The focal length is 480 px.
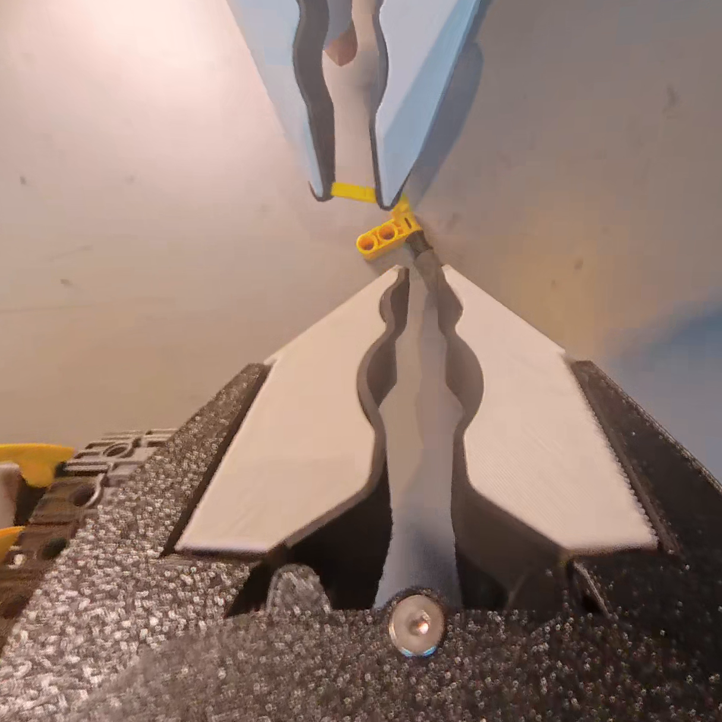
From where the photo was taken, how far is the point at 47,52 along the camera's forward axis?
20.7 cm

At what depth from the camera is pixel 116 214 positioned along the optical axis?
19.3 cm

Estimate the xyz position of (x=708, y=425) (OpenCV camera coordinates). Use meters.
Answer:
(0.115, 0.021, 0.143)

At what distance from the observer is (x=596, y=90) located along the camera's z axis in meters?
0.161

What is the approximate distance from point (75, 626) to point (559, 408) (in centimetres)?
7.4

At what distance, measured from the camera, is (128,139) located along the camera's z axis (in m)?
0.196

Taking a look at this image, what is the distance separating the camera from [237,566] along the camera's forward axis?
67 millimetres

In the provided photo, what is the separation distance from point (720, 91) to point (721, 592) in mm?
184

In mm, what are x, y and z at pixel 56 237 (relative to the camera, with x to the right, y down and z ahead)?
(-111, -48, 197)

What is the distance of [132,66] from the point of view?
199 mm

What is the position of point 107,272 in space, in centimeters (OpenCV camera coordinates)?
(-9.0, -3.4, 19.1)

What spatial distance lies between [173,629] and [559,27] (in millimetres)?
216

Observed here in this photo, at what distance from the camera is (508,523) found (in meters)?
0.067

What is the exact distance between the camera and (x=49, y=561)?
120 mm

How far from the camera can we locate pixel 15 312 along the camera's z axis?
196 millimetres
